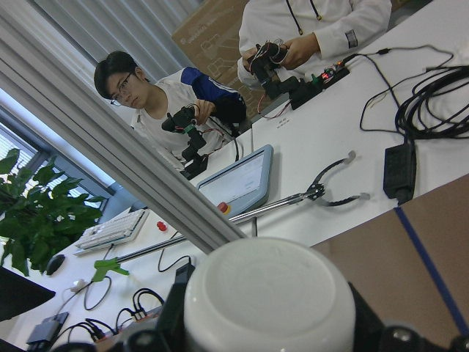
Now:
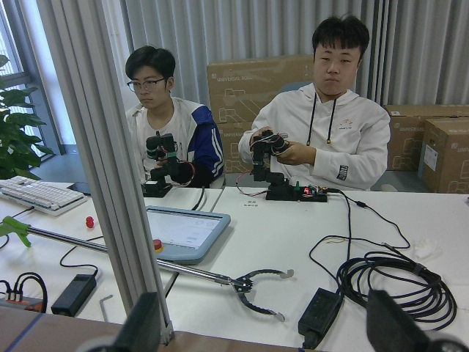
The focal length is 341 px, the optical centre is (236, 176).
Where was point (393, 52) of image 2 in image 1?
out of view
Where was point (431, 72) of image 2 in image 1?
out of view
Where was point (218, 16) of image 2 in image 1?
out of view
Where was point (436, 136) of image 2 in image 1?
hidden
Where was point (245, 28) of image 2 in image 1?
out of view
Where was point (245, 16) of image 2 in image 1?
out of view
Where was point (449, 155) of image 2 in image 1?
hidden
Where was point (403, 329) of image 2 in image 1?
on the gripper
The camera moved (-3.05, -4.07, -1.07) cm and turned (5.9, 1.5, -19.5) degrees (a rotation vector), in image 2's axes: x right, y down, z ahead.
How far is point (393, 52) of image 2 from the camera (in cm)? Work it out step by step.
Same point in image 1: out of view, so can't triangulate
Depth ≈ 291.4 cm
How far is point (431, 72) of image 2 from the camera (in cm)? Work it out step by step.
Same point in image 1: out of view, so can't triangulate
Depth ≈ 290.6 cm
